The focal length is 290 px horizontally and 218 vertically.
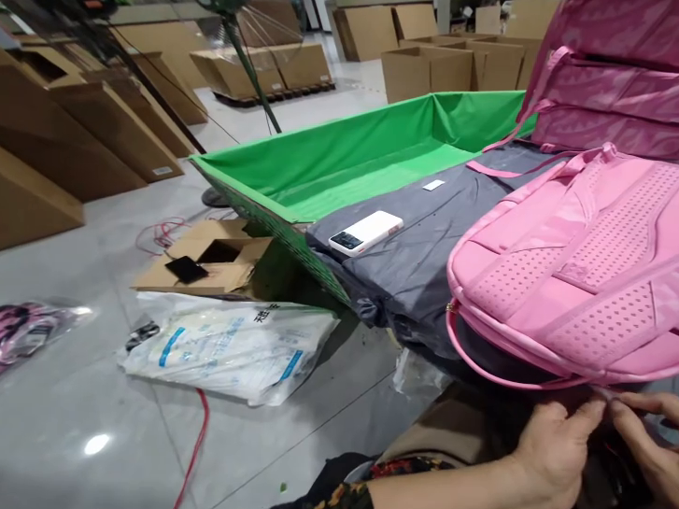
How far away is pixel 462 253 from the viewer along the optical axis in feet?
1.165

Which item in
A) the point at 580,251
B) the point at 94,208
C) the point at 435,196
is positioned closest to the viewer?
the point at 580,251

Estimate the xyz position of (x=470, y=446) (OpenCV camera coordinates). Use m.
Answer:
(0.160, 0.318, 0.343)

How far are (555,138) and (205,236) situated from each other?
1332 millimetres

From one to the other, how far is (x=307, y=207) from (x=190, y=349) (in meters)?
1.009

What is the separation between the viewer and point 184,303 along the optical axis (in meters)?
1.237

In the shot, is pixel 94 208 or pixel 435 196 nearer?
pixel 435 196

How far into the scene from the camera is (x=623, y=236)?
1.020ft

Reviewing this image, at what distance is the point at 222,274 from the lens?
3.837 feet

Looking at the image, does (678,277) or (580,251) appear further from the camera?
(580,251)

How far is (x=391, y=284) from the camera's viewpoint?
488mm

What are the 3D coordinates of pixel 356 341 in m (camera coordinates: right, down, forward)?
(0.071, 0.445, 1.175)

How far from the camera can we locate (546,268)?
0.284m

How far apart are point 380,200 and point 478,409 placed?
0.561 m

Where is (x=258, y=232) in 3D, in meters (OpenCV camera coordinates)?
(-0.307, -0.119, 1.320)

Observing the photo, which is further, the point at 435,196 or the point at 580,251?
the point at 435,196

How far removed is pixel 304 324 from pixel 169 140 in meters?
2.508

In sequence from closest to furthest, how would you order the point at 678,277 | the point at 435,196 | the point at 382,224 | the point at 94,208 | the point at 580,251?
the point at 678,277 < the point at 580,251 < the point at 382,224 < the point at 435,196 < the point at 94,208

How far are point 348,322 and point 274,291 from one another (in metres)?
0.323

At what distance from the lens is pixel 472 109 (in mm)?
1750

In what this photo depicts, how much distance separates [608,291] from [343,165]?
2077 millimetres

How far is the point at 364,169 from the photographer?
2.150 meters

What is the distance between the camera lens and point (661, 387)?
0.273m
